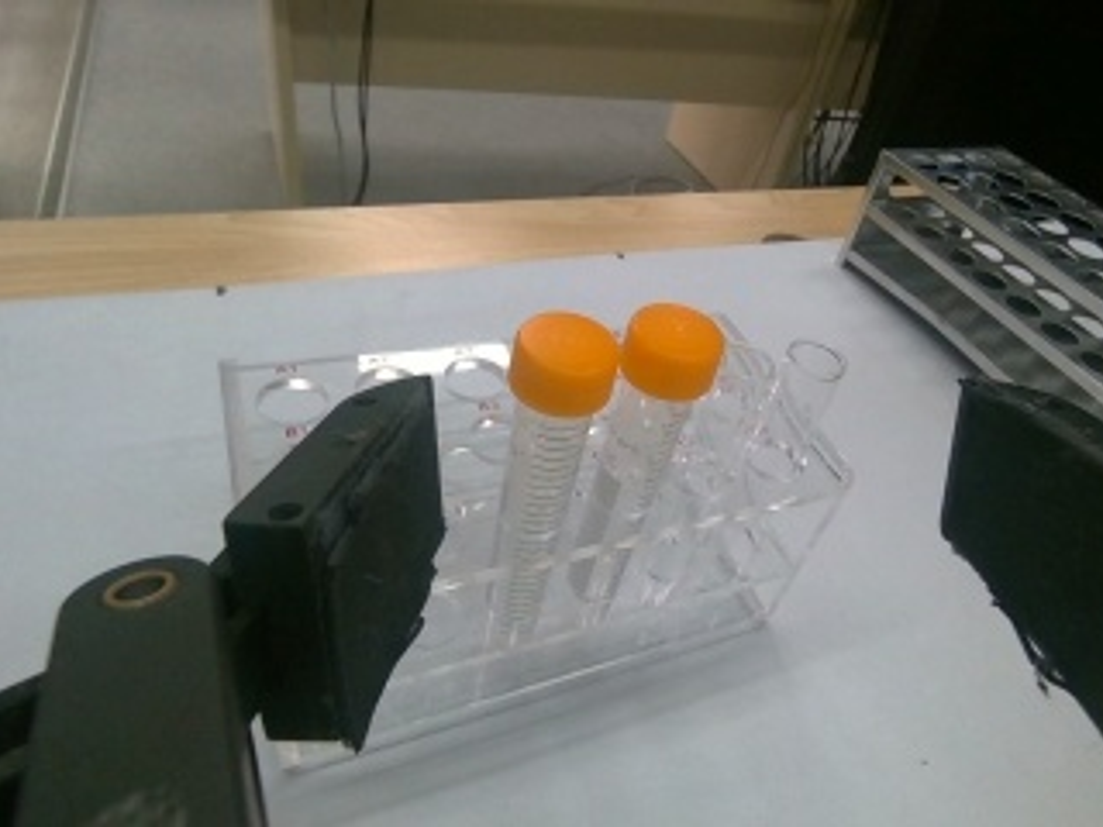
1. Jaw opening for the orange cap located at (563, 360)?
0.8 in
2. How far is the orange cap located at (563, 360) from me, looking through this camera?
5.6 in
